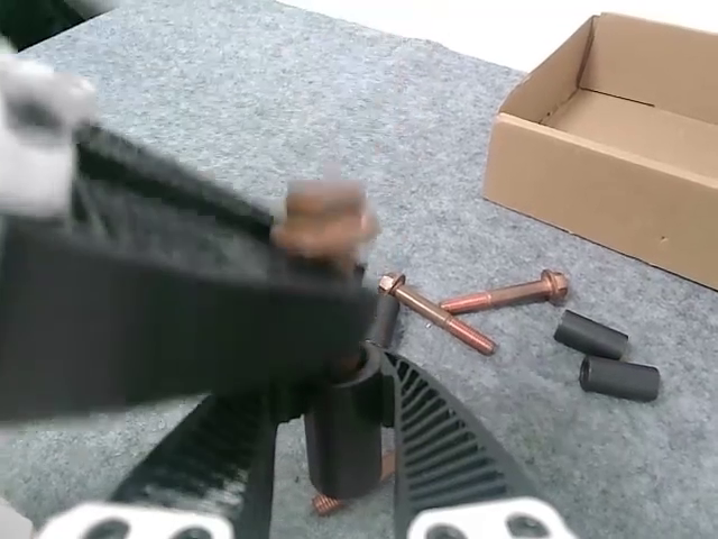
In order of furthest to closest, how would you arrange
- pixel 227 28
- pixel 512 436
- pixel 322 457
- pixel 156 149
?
1. pixel 227 28
2. pixel 156 149
3. pixel 512 436
4. pixel 322 457

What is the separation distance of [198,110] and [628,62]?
1.220ft

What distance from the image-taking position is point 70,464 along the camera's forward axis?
0.248 meters

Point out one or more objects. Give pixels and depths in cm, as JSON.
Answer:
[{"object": "upright black sleeve", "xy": [349, 437], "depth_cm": 12.4}]

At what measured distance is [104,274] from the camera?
6.2cm

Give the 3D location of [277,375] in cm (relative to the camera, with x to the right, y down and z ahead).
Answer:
(-1.7, 1.9, 9.3)

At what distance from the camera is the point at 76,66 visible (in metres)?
0.530

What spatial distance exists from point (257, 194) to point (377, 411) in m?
0.284

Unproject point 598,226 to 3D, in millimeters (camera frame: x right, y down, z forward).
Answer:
(146, -28, 324)

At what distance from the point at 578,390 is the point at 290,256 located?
0.702 ft

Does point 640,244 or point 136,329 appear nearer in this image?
point 136,329

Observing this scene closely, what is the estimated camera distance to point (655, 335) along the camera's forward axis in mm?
287

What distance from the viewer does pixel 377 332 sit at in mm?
276

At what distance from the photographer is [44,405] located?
6.0 centimetres

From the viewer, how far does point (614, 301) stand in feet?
0.998

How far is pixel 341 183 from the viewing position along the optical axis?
0.386m

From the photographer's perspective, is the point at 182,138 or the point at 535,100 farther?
the point at 182,138

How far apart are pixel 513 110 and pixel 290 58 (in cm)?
26.9
